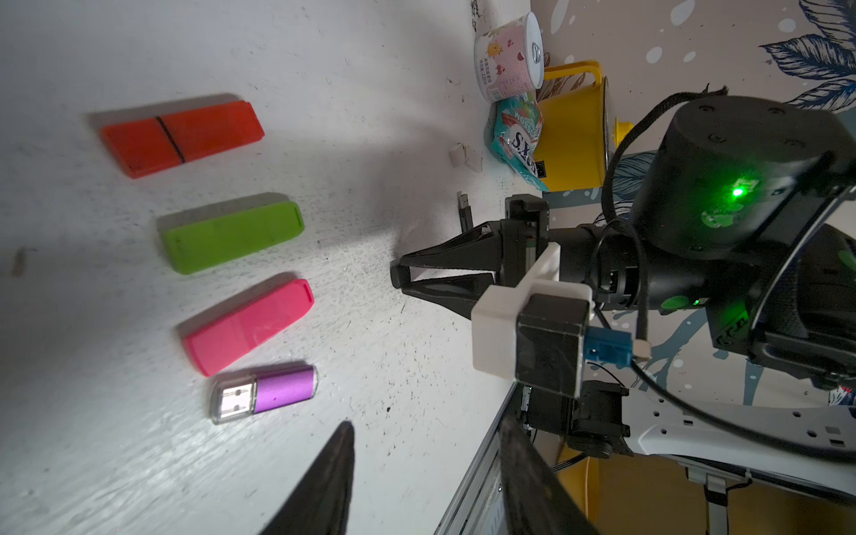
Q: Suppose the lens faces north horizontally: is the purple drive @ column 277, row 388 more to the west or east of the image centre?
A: West
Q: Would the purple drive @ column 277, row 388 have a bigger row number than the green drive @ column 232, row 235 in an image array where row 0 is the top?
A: Yes
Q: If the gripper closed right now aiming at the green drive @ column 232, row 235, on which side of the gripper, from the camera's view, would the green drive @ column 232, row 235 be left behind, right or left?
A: Left
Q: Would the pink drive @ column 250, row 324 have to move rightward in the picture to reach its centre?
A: Yes
